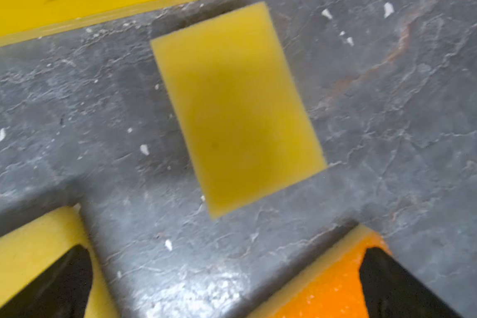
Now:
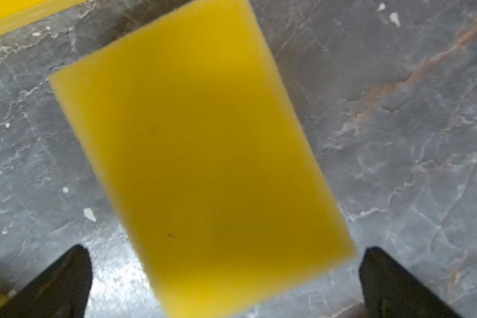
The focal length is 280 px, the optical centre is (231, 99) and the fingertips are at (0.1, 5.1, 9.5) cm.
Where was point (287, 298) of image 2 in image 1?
[279, 224]
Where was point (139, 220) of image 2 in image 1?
[197, 132]
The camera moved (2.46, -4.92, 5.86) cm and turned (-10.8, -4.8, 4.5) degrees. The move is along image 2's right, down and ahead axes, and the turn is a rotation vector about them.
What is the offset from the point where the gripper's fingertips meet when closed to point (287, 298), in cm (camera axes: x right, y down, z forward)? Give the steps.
Match in image 1: (279, 224)
Lens distortion: small
Corrected for the turn = (279, 224) rotated by (10.8, 4.8, -4.5) degrees = (307, 162)
Shift in y = 162 - 298 = -136 px
Pixels from centre = 162 - 99 = 63 px
Depth = (focal length * move down - pixels from centre * move ahead) / shift = (280 * (-4.92) - 63 * 5.86) / (-136) = (-1377.6 - 369.18) / (-136) = -1746.78 / (-136) = 12.8 cm
Right of the camera ~ 2.6 cm
Down from the camera ~ 8.5 cm
Offset = (right, down, depth) - fingertips = (2.6, 8.5, 12.8) - (0.1, 5.1, 9.5) = (2.5, 3.4, 3.3) cm
Would closing now pinch that exact spot? no
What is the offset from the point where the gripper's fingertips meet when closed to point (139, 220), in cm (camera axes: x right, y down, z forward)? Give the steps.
Match in image 1: (197, 132)
Lens distortion: small
Corrected for the turn = (197, 132) rotated by (10.8, 4.8, -4.5) degrees = (221, 81)
Shift in y = 81 - 220 = -139 px
Pixels from centre = 81 - 99 = -18 px
Depth = (focal length * move down - pixels from centre * move ahead) / shift = (280 * (-4.92) - (-18) * 5.86) / (-139) = (-1377.6 - (-105.48)) / (-139) = -1272.12 / (-139) = 9.2 cm
Right of the camera ~ -3.0 cm
Down from the camera ~ 3.7 cm
Offset = (right, down, depth) - fingertips = (-3.0, 3.7, 9.2) - (0.1, 5.1, 9.5) = (-3.1, -1.4, -0.3) cm
Would closing now pinch that exact spot? maybe
